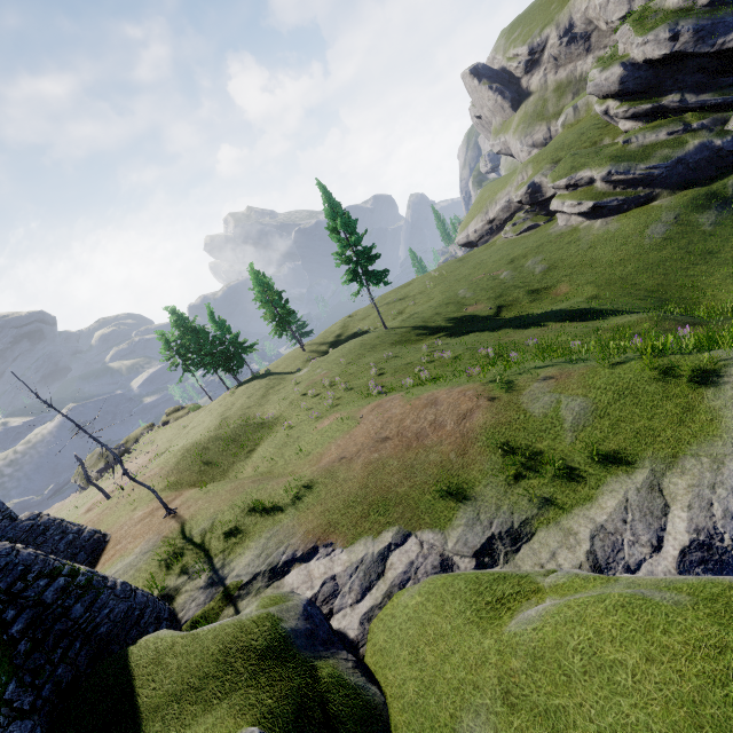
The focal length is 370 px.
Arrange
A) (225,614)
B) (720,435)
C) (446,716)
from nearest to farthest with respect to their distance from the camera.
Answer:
(446,716), (720,435), (225,614)

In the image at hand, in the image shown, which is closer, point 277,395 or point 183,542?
point 183,542

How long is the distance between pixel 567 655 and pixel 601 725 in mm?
808

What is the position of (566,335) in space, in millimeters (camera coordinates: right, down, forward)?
(12287, -1936, 22531)

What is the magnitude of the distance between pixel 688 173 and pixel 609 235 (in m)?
8.20

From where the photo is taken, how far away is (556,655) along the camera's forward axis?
5.45m

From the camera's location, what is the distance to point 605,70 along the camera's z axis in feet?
119

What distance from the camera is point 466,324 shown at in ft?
106

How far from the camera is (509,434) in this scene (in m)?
12.2

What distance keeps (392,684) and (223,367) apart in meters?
42.9

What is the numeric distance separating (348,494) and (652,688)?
9.70 meters

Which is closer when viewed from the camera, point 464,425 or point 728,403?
point 728,403

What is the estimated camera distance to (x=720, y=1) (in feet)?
97.0

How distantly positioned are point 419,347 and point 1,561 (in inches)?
1000

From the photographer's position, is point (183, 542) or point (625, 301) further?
point (625, 301)

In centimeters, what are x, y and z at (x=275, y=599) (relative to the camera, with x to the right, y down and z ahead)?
(-230, 589, 926)

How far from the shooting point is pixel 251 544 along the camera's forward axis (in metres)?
12.9

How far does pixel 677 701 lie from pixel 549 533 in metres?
5.37

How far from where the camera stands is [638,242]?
1239 inches

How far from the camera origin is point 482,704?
5.83 meters

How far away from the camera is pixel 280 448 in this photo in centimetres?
2141

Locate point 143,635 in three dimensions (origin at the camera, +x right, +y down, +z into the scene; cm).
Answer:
(-618, 745, 1017)

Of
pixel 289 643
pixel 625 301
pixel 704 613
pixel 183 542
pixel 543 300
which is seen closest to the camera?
pixel 704 613
